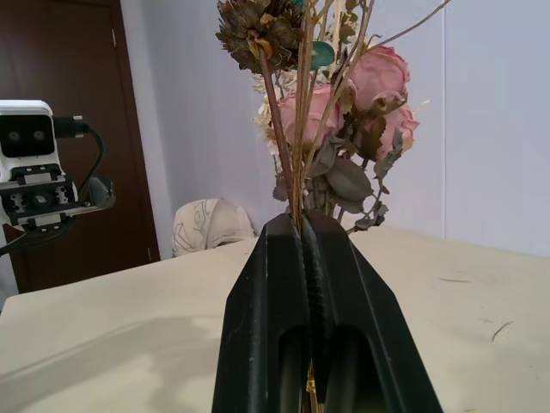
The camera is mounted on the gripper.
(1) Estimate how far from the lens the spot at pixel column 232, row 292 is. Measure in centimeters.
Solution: 6.9 cm
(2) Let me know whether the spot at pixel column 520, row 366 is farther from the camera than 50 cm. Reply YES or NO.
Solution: NO
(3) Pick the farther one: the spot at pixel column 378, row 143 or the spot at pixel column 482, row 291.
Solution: The spot at pixel column 482, row 291
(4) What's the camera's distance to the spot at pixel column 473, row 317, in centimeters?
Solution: 42.7 cm
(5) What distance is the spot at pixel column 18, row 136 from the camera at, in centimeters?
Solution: 28.2 cm
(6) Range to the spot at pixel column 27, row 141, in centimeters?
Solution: 28.5 cm
